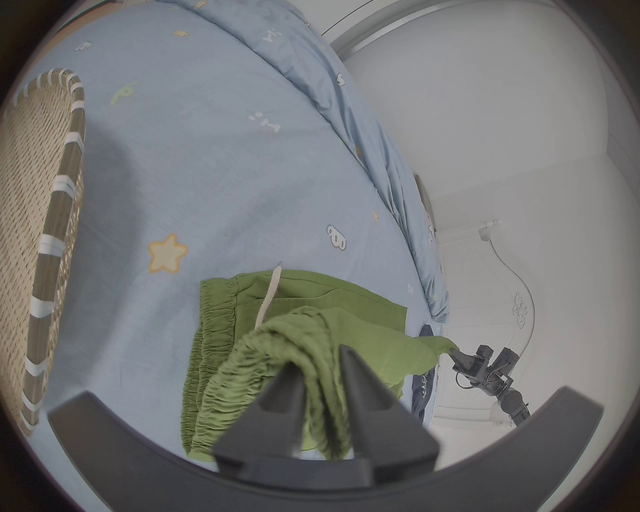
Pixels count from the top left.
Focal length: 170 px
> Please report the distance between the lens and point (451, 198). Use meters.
The estimated depth of point (451, 198) from the camera is 1.459 meters.
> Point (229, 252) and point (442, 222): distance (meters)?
A string stretched from point (229, 252) to point (442, 222) would measure 1.823 meters.
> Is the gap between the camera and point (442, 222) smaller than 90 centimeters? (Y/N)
N.
